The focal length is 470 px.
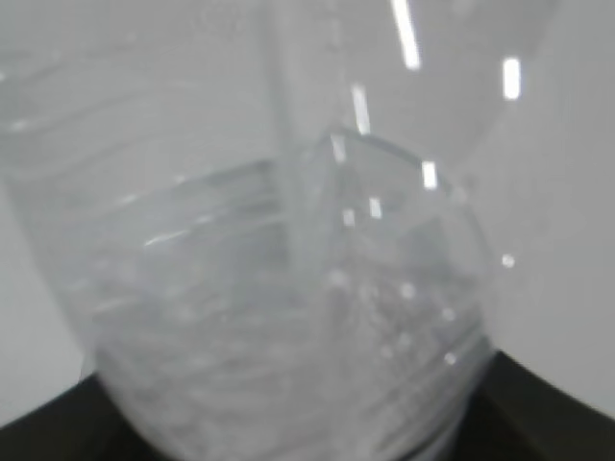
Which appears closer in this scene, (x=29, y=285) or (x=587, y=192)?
(x=587, y=192)

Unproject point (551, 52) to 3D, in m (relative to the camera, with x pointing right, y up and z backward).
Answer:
(0.129, 0.086, -0.254)

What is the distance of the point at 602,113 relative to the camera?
243mm

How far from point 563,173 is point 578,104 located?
38 mm

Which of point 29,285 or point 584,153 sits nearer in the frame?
point 584,153

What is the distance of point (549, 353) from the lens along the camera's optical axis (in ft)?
0.769

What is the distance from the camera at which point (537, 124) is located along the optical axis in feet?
0.827

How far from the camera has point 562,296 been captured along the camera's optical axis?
23.5cm

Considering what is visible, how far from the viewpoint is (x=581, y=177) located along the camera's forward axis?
0.241 m

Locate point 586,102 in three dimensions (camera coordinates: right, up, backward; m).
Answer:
(0.143, 0.057, -0.246)

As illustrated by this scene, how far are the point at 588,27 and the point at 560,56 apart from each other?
20mm

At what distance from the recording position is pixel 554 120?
0.816 feet

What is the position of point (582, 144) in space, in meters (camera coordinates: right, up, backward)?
(0.140, 0.035, -0.243)

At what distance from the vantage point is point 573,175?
24.2 centimetres

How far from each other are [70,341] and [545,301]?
0.414m

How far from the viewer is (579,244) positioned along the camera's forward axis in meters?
0.237

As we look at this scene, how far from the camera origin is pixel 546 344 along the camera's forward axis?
235 millimetres

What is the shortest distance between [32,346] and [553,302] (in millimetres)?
397

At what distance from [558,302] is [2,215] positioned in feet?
1.313

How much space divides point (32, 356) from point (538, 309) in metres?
0.390
